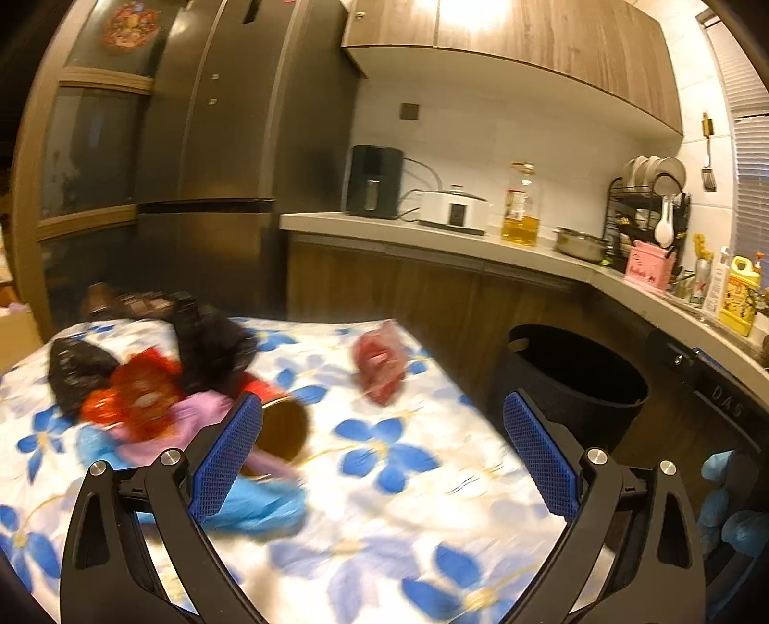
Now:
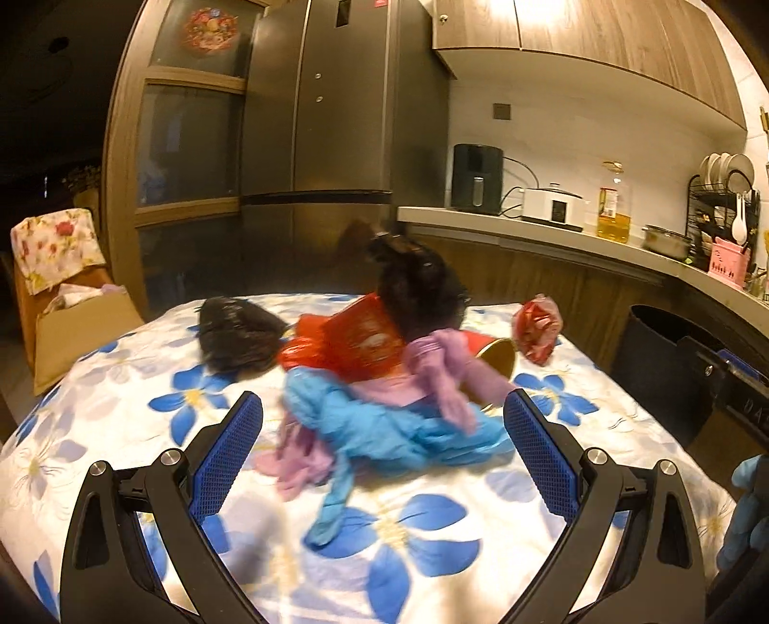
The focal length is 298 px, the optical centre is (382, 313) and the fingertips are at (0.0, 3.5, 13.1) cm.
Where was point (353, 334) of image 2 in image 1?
[128, 393]
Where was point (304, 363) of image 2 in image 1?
[99, 418]
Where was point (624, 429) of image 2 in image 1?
[470, 494]
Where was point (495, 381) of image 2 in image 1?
[256, 453]
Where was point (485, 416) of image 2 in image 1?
[254, 489]
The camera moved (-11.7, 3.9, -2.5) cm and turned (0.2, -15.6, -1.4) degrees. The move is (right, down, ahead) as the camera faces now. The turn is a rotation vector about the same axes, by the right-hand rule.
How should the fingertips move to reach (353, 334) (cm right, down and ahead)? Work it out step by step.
In image 1: (128, 393)
Lens distortion: too large to triangulate
Depth ≈ 22.0 cm
Right of the camera = (x - centre x) * depth / focal length = (353 - 382) * 22.0 / 298 = -2.1 cm
Down from the camera = (y - centre y) * depth / focal length = (334 - 313) * 22.0 / 298 = 1.6 cm
From the fingertips = (right, down, depth) - fingertips = (-2.1, 1.6, 22.0) - (0.0, 3.5, 13.1) = (-2.1, -1.9, 8.9) cm
Between the fingers? no
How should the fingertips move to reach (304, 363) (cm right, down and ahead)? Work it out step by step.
In image 1: (99, 418)
Lens distortion: too large to triangulate
Depth ≈ 22.0 cm
Right of the camera ≈ -6.0 cm
Down from the camera ≈ 3.8 cm
From the fingertips = (right, down, depth) - fingertips = (-6.0, 3.8, 22.0) - (0.0, 3.5, 13.1) = (-6.0, 0.3, 8.9) cm
Between the fingers? no
